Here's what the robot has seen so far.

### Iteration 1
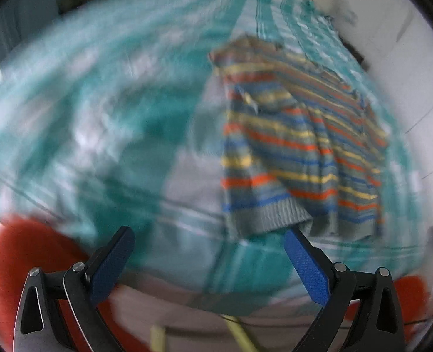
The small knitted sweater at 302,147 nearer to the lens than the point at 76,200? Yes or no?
no

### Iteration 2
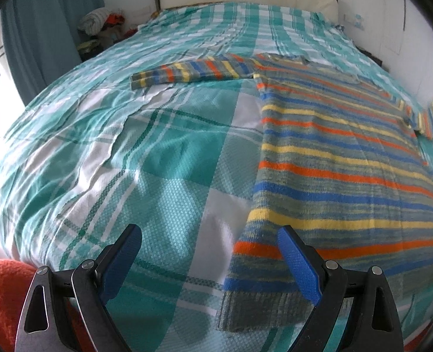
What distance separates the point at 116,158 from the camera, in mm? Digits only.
174
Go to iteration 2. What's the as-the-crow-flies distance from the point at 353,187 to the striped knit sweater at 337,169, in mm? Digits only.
26
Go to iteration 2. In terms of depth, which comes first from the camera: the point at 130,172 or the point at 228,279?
point at 228,279
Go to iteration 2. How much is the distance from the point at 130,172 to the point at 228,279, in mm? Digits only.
129
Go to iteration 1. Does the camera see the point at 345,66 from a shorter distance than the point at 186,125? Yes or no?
no
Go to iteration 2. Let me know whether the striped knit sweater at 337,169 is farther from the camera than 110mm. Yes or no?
yes
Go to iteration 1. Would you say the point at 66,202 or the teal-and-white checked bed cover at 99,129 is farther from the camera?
teal-and-white checked bed cover at 99,129
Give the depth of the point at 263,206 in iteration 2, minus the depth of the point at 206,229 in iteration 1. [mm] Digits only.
-47
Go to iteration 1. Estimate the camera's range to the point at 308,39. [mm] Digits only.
577
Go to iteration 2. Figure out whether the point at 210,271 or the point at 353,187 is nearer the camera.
point at 210,271
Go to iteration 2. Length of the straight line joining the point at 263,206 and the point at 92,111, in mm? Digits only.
324
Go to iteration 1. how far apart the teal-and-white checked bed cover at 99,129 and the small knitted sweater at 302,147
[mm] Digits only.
298
